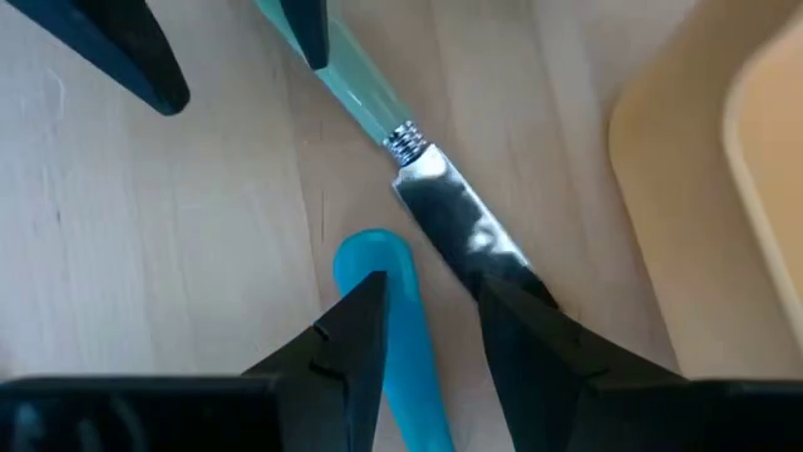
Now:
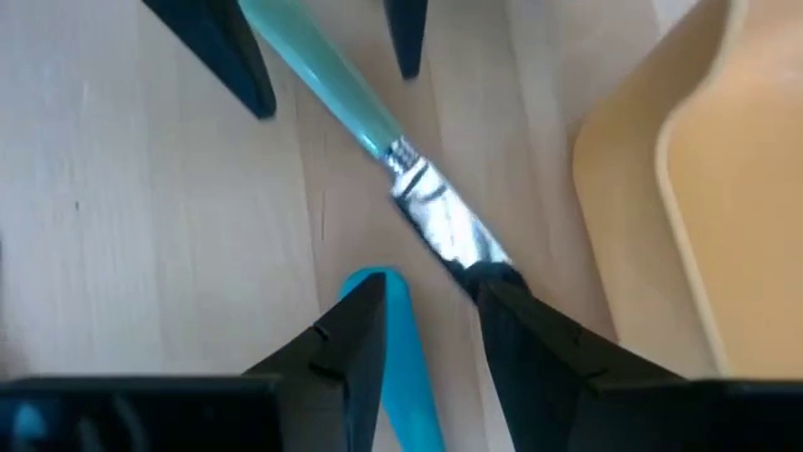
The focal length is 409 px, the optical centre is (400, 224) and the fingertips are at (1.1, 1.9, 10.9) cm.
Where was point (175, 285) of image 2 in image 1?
[163, 291]
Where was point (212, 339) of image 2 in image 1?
[207, 345]
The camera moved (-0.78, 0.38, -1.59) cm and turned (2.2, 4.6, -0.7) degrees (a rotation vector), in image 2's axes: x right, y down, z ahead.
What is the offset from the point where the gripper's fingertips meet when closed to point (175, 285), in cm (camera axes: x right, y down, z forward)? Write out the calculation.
Match in image 1: (163, 291)
Lens distortion: small
Without the rotation = (163, 291) rotated by (-2.2, -4.6, 0.7) degrees = (114, 308)
Parallax in x = 114 - 175 = -61 px
Pixels from centre = 114 - 400 = -286 px
Depth = (focal length * move right - pixels from centre * move ahead) / parallax = (409 * (-0.78) - (-286) * (-1.59)) / (-61) = (-319.02 - 454.74) / (-61) = -773.76 / (-61) = 12.7 cm
Right of the camera = (x - centre x) * depth / focal length = (175 - 400) * 12.7 / 409 = -7.0 cm
Down from the camera = (y - centre y) * depth / focal length = (285 - 224) * 12.7 / 409 = 1.9 cm
Offset = (right, down, depth) - fingertips = (-7.0, 1.9, 12.7) - (1.1, 1.9, 10.9) = (-8.1, 0.0, 1.8) cm
Would the fingertips close on that exact spot? no
